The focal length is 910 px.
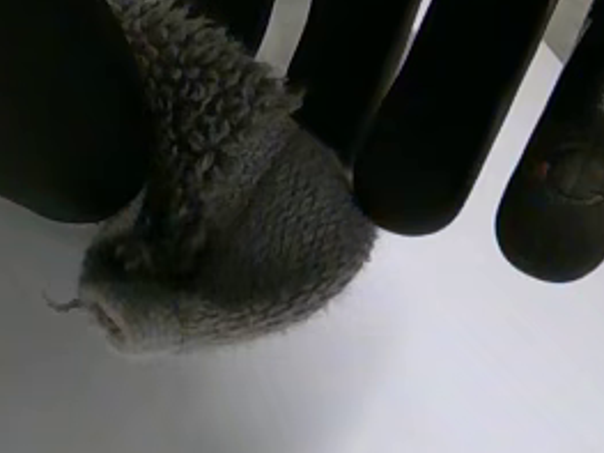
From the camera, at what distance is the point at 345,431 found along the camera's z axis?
0.778ft

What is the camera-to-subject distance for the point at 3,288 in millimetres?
191

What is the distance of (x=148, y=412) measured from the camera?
0.645 feet

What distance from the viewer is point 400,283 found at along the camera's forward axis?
0.303 metres

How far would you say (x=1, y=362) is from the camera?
0.179m

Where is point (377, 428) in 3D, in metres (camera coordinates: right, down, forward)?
(0.021, 0.055, 0.247)

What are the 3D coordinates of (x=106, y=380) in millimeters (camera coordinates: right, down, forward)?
(-42, 33, 194)

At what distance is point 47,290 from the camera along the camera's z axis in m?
0.198

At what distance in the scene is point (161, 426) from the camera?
196 mm

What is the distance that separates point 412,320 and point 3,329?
5.75 inches

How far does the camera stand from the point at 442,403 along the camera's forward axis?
0.903 feet

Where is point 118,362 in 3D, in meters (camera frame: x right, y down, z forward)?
(-0.041, 0.030, 0.200)

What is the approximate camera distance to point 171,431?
0.197 m
